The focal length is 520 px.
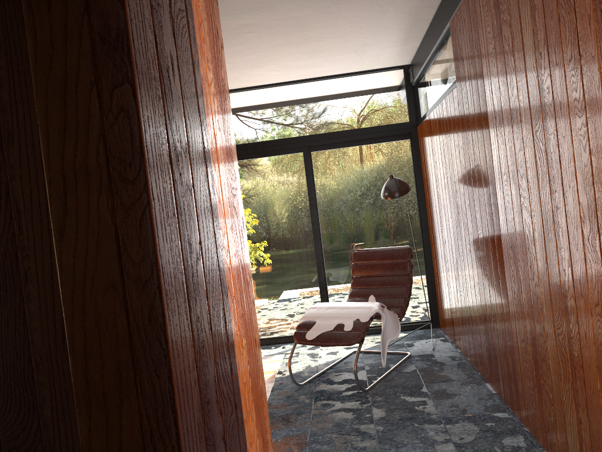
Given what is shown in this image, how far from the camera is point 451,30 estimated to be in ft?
10.9

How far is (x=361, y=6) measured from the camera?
11.3ft

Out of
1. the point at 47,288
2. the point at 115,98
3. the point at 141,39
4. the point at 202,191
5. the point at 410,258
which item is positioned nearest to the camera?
the point at 115,98

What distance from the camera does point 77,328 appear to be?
76cm

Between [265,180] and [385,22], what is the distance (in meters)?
1.99

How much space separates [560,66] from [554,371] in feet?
4.21

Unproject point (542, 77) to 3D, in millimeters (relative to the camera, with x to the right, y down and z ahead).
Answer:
(942, -577, 2035)

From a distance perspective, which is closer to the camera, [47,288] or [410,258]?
[47,288]

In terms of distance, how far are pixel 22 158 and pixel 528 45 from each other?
192 cm

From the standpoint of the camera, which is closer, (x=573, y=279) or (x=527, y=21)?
(x=573, y=279)

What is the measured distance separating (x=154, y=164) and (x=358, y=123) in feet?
14.7

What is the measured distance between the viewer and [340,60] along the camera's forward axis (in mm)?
4647

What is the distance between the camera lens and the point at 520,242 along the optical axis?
2508 mm

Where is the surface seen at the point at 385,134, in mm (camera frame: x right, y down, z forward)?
(822, -891, 5080)

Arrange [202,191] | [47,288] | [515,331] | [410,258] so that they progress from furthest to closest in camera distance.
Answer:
1. [410,258]
2. [515,331]
3. [47,288]
4. [202,191]

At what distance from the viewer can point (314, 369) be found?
13.9 ft

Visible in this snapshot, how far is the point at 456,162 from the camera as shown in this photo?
11.9 feet

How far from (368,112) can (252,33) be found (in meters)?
1.75

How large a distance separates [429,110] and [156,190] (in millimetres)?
4013

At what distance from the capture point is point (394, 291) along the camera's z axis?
14.5 feet

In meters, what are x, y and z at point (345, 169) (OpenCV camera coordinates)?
(0.45, -0.56, 5.18)

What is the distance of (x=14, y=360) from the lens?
1.40m

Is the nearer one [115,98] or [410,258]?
[115,98]
